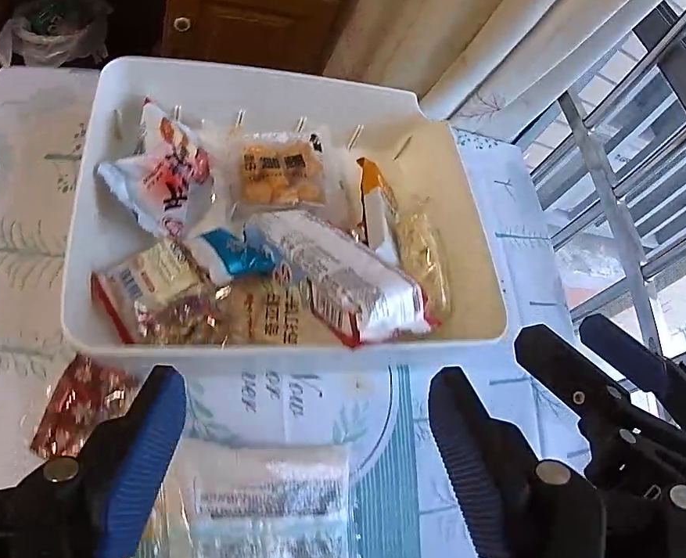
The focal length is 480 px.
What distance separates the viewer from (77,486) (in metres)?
0.074

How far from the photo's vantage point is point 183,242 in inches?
14.17

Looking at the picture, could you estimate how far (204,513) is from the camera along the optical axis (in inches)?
10.08

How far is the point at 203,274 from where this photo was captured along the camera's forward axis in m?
0.350

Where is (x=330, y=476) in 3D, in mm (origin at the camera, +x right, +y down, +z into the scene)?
(-7, 137, 316)

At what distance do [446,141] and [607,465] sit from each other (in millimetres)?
354

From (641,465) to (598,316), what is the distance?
12.1 cm

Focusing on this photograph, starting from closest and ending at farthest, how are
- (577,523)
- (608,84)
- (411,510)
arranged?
(577,523), (411,510), (608,84)

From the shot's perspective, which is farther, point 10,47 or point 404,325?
point 10,47

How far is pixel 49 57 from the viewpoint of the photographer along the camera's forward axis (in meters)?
0.930

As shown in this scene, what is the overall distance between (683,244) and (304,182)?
420 millimetres

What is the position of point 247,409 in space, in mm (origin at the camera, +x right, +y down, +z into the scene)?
(-70, 98, 345)

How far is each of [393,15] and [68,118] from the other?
478 millimetres

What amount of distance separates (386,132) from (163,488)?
14.84 inches

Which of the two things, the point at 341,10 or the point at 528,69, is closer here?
the point at 528,69

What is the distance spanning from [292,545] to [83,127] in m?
0.395

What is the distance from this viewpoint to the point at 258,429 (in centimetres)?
34.2

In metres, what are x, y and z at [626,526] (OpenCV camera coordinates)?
(0.055, 0.047, 0.071)

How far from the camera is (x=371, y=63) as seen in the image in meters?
0.682

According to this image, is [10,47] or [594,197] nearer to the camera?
[594,197]

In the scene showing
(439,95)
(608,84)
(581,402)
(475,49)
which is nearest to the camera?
(581,402)

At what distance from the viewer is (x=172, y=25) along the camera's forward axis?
32.09 inches

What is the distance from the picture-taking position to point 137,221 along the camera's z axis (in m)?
0.344
